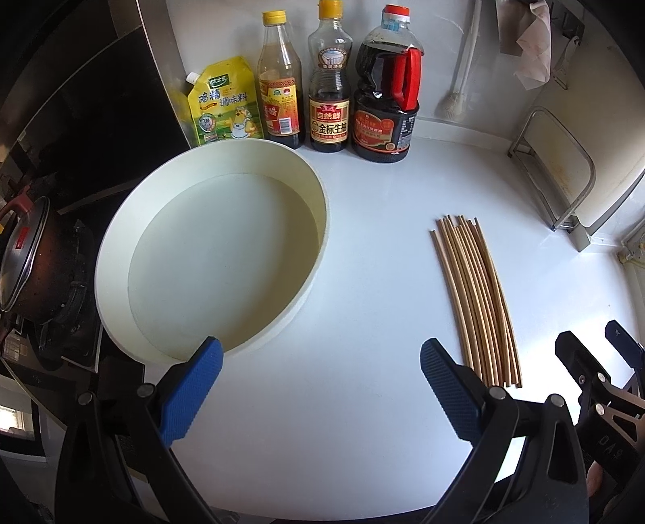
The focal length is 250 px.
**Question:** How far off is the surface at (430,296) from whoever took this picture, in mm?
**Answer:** approx. 267 mm

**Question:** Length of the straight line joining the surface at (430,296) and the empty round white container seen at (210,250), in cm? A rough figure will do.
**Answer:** approx. 26 cm

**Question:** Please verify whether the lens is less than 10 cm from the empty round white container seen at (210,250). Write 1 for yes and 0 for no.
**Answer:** 0

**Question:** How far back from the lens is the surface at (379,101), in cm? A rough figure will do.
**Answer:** approx. 28 cm

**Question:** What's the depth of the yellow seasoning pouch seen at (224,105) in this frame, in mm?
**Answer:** approx. 332 mm

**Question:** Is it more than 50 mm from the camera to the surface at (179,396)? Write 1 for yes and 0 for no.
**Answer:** 1

